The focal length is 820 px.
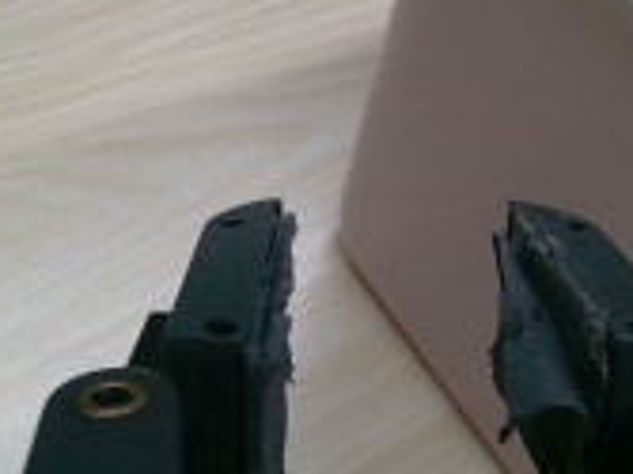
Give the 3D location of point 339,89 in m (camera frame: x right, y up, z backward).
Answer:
(0.008, 0.051, -0.286)

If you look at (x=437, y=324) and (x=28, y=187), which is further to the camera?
(x=28, y=187)

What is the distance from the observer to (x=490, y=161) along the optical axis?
6.55 inches

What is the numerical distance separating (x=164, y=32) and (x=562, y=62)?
181 mm

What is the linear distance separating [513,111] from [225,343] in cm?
9.6

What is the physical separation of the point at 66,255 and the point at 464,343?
0.110 m

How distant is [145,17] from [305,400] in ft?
0.506

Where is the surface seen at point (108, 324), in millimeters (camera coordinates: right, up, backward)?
(-55, -23, -216)

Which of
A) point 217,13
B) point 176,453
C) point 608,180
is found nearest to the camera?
point 176,453

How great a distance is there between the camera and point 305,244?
242 millimetres

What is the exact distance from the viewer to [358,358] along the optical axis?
0.222m

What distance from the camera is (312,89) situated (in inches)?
11.14

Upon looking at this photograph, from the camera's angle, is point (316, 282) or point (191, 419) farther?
point (316, 282)

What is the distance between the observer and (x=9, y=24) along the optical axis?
0.905 ft

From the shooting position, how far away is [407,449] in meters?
0.208

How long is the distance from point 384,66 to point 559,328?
11.0 cm

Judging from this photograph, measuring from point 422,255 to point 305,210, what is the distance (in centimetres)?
5.8

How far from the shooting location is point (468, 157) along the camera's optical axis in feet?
0.565

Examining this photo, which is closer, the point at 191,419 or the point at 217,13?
the point at 191,419

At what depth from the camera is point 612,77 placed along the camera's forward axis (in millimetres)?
132

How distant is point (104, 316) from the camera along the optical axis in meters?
0.216

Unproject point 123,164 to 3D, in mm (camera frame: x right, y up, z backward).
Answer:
(-58, 22, -249)

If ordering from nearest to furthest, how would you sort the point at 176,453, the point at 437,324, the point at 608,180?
the point at 176,453 < the point at 608,180 < the point at 437,324
